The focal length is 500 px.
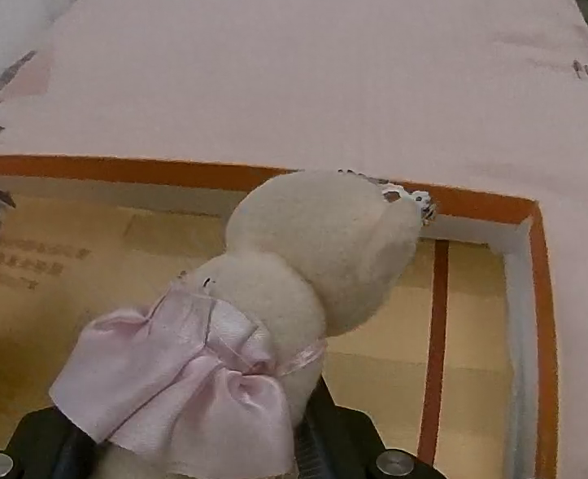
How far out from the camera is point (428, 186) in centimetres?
20.0

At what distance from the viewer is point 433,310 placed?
197mm

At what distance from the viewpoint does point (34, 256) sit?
224mm

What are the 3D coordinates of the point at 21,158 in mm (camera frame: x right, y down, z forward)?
(-141, -43, 232)

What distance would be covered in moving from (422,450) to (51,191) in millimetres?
216

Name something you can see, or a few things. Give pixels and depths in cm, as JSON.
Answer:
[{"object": "cream teddy bear", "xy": [290, 283], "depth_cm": 10.2}]

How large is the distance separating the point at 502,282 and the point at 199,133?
0.186m

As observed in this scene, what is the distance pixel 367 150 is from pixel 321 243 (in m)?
0.172

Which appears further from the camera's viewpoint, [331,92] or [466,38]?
[466,38]

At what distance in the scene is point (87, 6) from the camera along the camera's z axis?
45.5cm

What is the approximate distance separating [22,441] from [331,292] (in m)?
0.067

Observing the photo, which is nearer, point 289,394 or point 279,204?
point 289,394

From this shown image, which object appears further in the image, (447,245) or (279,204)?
(447,245)

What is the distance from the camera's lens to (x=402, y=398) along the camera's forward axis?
173mm

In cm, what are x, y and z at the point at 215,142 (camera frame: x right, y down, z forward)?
(-4.4, -5.5, 27.9)

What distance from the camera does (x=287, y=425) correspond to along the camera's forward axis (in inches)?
3.48

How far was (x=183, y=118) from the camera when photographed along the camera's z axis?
29.8cm

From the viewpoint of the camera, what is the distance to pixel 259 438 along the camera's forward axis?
0.085 metres
